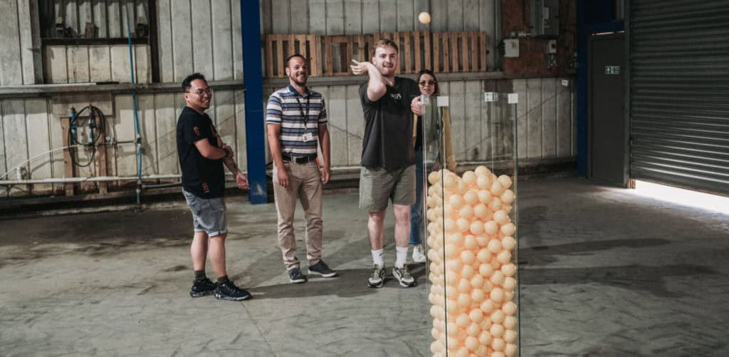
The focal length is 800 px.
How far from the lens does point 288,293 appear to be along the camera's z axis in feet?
21.1

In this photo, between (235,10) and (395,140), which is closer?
(395,140)

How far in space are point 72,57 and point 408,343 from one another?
7.49 m

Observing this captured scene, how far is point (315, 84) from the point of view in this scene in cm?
1162

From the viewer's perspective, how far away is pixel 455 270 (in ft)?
13.0

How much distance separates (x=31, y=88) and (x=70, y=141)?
0.85 meters

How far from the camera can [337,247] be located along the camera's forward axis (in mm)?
8109

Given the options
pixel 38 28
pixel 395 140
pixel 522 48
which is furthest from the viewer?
pixel 522 48

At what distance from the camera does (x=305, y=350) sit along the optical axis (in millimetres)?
5090

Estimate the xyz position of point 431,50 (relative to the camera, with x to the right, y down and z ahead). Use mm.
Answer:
(1032, -1955, 12195)

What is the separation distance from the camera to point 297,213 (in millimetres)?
10336

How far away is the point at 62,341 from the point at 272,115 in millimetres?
2371

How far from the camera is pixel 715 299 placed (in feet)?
19.5

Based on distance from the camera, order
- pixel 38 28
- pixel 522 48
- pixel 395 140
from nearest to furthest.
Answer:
pixel 395 140 < pixel 38 28 < pixel 522 48

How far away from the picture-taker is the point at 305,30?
38.4 feet

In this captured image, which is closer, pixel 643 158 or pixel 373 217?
pixel 373 217

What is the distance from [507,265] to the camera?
157 inches

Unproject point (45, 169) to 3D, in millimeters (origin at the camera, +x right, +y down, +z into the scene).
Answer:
(-4339, -126, 10805)

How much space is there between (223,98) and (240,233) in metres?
3.04

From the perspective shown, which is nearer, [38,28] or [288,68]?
[288,68]

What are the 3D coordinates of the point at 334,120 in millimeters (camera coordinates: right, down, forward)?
(-441, -872, 11875)

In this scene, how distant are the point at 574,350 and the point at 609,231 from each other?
12.3 ft

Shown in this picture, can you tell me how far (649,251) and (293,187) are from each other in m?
3.42
